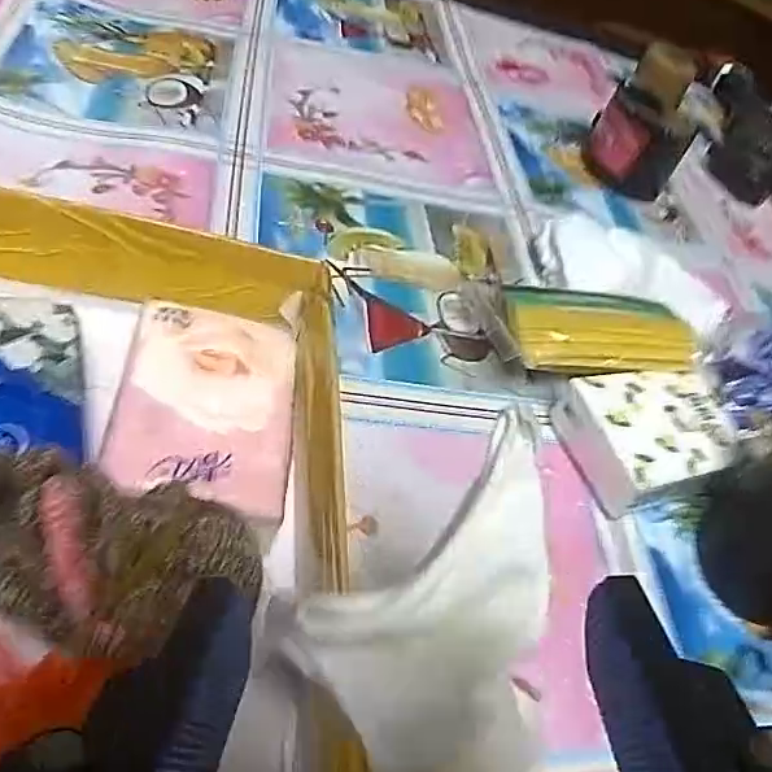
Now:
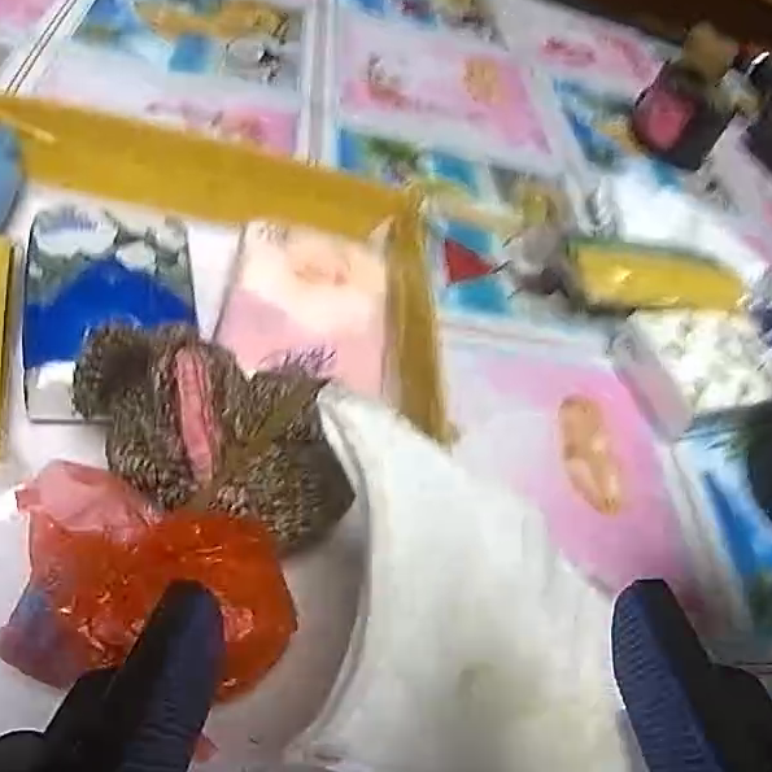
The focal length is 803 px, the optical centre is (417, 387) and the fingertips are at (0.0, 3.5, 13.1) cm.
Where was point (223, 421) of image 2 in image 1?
[96, 555]
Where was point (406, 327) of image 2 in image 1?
[312, 419]
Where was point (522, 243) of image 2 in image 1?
[455, 299]
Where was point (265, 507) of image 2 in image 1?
[144, 644]
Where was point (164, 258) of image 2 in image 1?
[51, 354]
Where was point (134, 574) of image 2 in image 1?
[5, 725]
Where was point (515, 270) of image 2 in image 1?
[448, 330]
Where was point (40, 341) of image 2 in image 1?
out of view
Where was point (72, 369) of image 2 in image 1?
out of view
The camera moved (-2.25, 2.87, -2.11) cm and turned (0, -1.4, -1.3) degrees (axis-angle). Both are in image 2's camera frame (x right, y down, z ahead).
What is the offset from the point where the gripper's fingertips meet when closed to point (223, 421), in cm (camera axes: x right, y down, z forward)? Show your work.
Match in image 1: (96, 555)
Lens distortion: too large to triangulate
Estimated depth ≈ 19.5 cm
Right of the camera = (x - centre x) · depth / focal length = (223 - 417) · 19.5 / 803 = -4.7 cm
Down from the camera = (y - centre y) · depth / focal length = (421 - 387) · 19.5 / 803 = 0.8 cm
Offset = (right, down, depth) - fingertips = (-4.7, 0.8, 19.5) - (0.0, 3.5, 13.1) = (-4.7, -2.7, 6.4) cm
Between the fingers? no
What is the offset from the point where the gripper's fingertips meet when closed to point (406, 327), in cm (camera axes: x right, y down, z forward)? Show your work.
Match in image 1: (312, 419)
Lens distortion: small
Without the rotation = (312, 419) rotated by (0, 1.4, 1.3) degrees = (331, 417)
Shift in y = 417 - 327 = 90 px
Pixels from centre = 417 - 387 = 30 px
Depth = (focal length · move down - pixels from centre · move ahead) / shift = (803 · 2.87 - 30 · (-2.11)) / 90 = (2304.61 - (-63.3)) / 90 = 2367.91 / 90 = 26.3 cm
Right of the camera = (x - centre x) · depth / focal length = (406 - 417) · 26.3 / 803 = -0.4 cm
Down from the camera = (y - centre y) · depth / focal length = (327 - 387) · 26.3 / 803 = -2.0 cm
Offset = (right, down, depth) - fingertips = (-0.4, -2.0, 26.3) - (0.0, 3.5, 13.1) = (-0.4, -5.5, 13.2) cm
Between the fingers? no
